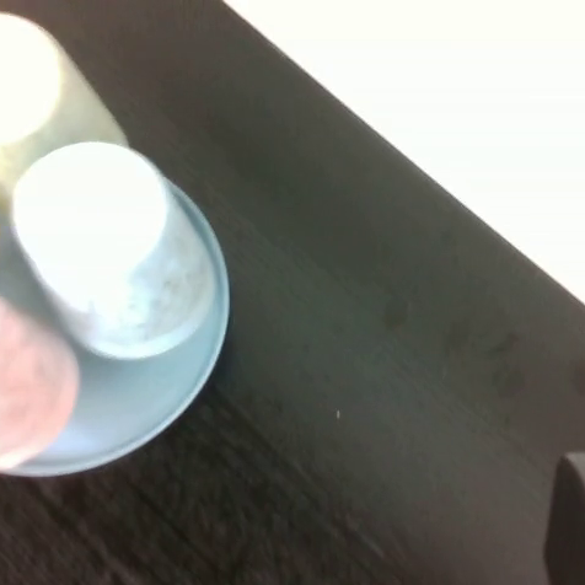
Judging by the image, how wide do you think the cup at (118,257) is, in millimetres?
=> Close to 70 millimetres.
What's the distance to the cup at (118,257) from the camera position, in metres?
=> It's roughly 0.315 metres from the lens.
